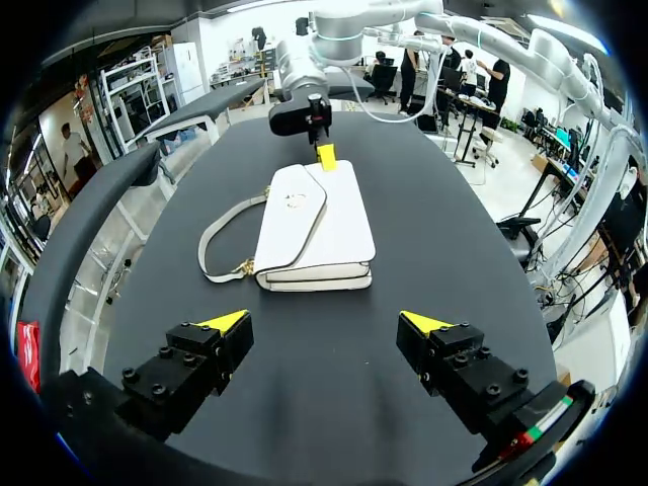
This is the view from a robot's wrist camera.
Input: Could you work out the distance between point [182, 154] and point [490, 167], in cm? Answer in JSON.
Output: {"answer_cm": 421.0}
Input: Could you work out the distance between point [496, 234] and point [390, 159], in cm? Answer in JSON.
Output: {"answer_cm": 29.4}
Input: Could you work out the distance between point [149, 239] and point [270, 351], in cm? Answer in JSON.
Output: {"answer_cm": 34.3}
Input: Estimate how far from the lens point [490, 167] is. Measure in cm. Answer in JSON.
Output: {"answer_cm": 193.2}
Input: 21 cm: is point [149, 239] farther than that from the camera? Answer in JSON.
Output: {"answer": true}
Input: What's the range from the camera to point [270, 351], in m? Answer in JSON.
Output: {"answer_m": 0.210}
